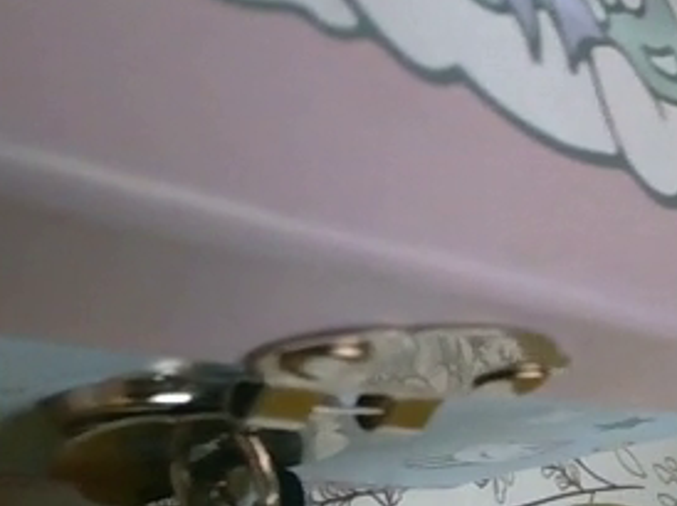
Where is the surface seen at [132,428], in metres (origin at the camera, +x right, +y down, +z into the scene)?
(-0.013, 0.011, 0.064)

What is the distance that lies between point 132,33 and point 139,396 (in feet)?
0.096

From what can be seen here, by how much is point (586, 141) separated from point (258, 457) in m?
0.031

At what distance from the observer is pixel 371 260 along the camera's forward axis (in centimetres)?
4.2

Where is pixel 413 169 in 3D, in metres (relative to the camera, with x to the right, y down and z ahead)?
(0.004, -0.004, 0.045)

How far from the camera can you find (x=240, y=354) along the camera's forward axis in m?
0.051

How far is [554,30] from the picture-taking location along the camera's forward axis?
2.25 inches

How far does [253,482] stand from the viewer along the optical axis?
6.8 cm

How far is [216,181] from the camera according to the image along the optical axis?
0.123ft

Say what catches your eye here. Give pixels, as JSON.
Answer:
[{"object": "metal hasp", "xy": [396, 359]}]

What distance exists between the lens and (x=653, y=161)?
2.40 inches

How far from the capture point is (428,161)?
0.150 feet

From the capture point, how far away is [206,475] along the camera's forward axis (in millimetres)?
69
